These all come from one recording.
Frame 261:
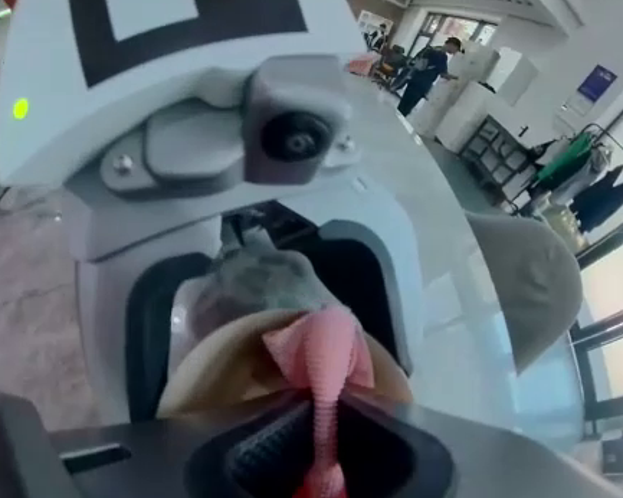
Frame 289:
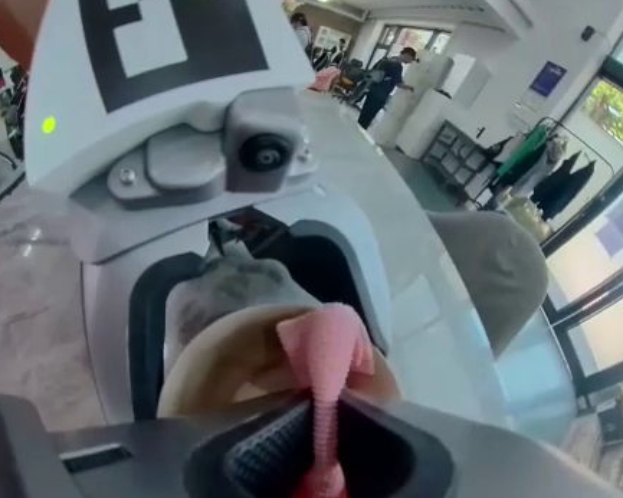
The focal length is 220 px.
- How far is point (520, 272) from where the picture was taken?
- 0.4 meters
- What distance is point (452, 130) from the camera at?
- 2.6 meters
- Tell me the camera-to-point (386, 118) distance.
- 3.0 meters
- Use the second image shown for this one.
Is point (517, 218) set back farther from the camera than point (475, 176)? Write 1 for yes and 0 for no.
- 0
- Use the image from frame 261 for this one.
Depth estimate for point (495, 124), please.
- 2.2 meters
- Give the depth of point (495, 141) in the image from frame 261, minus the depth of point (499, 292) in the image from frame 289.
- 1.8 meters
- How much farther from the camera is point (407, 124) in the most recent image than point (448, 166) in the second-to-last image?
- 0.6 meters
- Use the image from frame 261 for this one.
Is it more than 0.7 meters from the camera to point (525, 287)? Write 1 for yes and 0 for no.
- 0
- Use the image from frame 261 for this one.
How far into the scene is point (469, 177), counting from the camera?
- 2.5 meters
